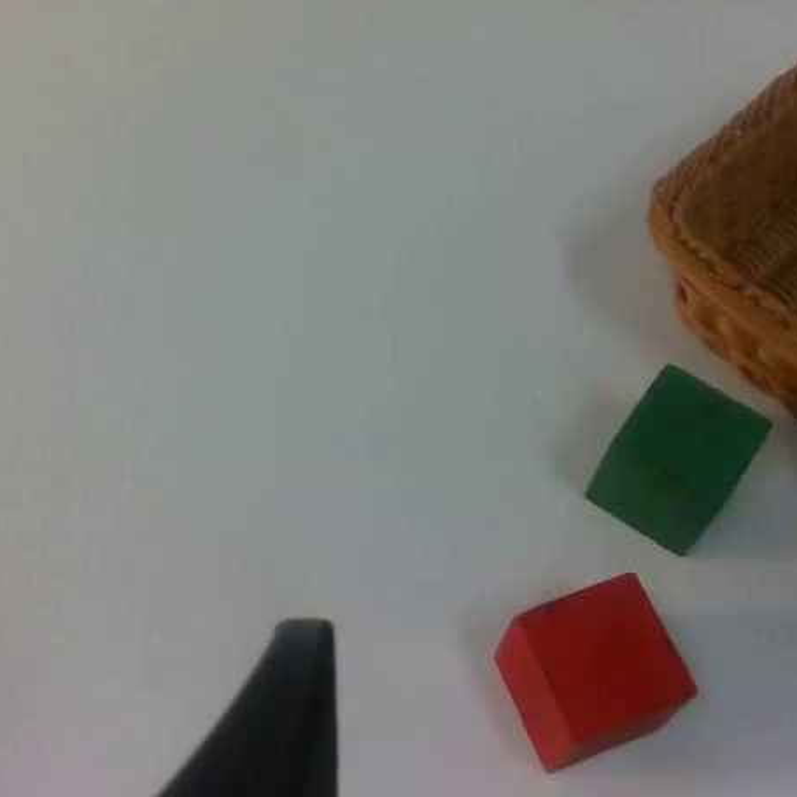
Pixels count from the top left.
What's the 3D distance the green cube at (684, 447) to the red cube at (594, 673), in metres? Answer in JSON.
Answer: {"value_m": 0.102}
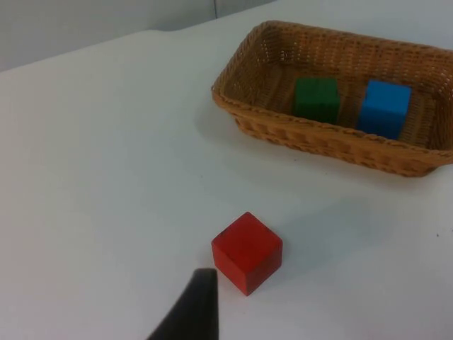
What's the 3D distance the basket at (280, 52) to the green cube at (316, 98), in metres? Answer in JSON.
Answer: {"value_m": 0.149}
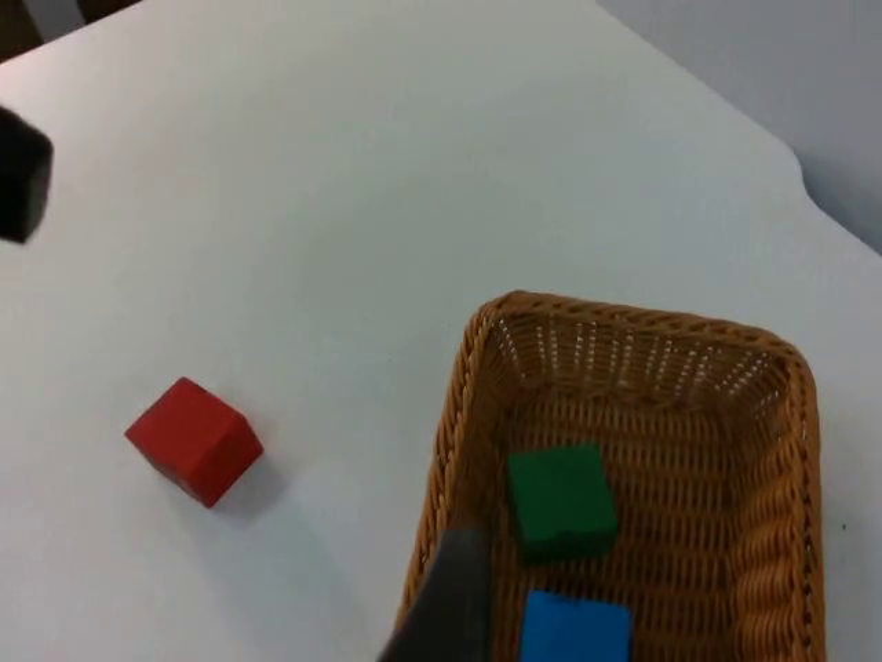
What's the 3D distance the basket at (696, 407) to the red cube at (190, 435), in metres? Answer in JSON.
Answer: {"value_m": 0.302}
